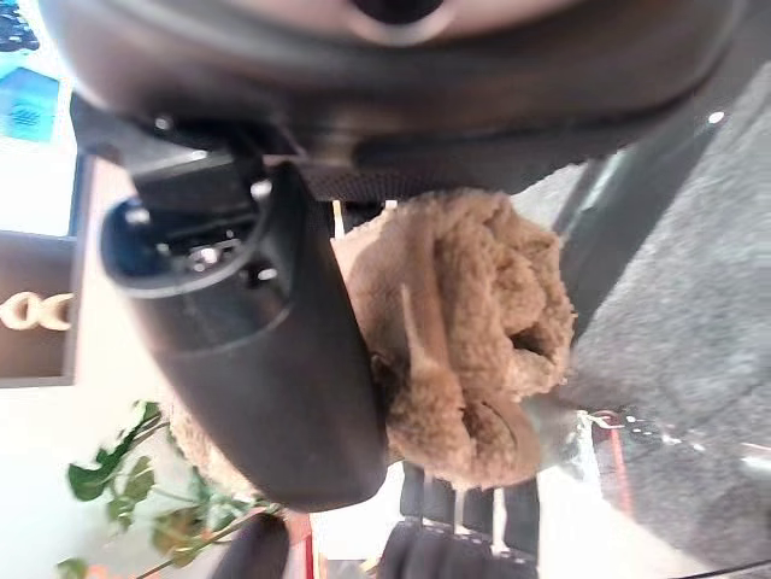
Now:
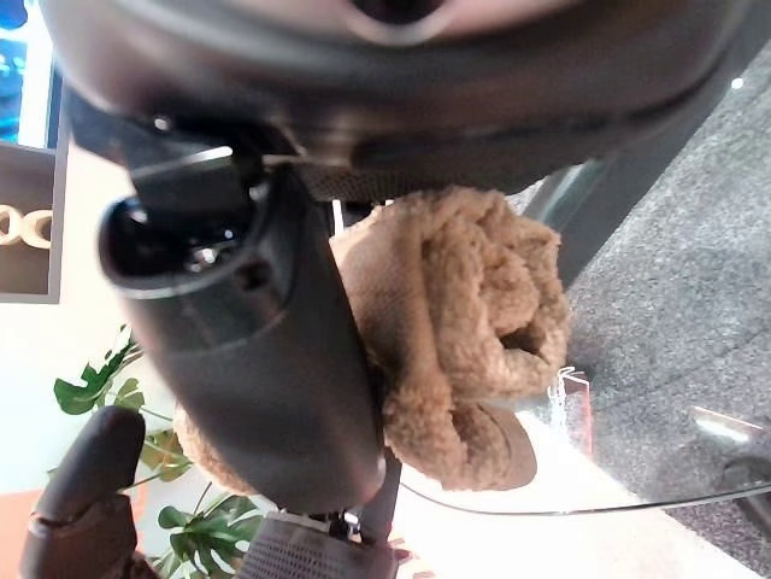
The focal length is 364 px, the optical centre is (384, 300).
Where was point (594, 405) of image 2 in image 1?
[623, 456]
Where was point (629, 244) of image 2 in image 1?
[634, 286]
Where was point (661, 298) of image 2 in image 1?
[675, 339]
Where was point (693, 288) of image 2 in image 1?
[705, 327]
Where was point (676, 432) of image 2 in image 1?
[712, 479]
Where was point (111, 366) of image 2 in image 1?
[123, 445]
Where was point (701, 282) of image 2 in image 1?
[713, 320]
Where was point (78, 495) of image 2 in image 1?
out of view
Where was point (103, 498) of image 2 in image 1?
out of view
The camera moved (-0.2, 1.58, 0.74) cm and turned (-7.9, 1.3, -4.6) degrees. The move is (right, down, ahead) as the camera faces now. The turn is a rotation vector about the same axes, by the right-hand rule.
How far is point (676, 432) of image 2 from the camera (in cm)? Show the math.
Same point in image 1: (712, 479)
Lens distortion: small
With the camera's turn undone = (712, 479) rotated by (7.9, -1.3, 4.6) degrees = (667, 441)
Shift in x = 667 - 676 = -9 px, too small to triangulate
Depth ~ 47.5 cm
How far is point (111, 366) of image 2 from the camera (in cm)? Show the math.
Same point in image 1: (123, 445)
Lens distortion: small
With the camera's turn undone = (123, 445) rotated by (7.9, -1.3, 4.6) degrees = (113, 371)
Shift in y = 371 - 366 = 5 px, too small to triangulate
Depth ~ 116.2 cm
